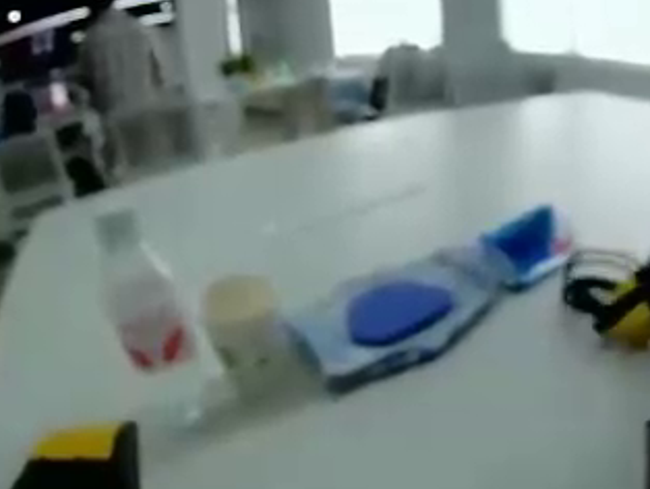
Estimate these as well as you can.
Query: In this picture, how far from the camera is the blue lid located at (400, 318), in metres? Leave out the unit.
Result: 0.398
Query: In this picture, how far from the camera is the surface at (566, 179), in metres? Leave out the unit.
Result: 0.715
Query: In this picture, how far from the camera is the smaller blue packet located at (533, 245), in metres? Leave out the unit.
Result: 0.478
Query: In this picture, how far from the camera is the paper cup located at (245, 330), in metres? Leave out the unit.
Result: 0.314
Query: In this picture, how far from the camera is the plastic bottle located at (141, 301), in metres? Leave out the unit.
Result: 0.276
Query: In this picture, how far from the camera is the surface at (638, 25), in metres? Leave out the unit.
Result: 1.804
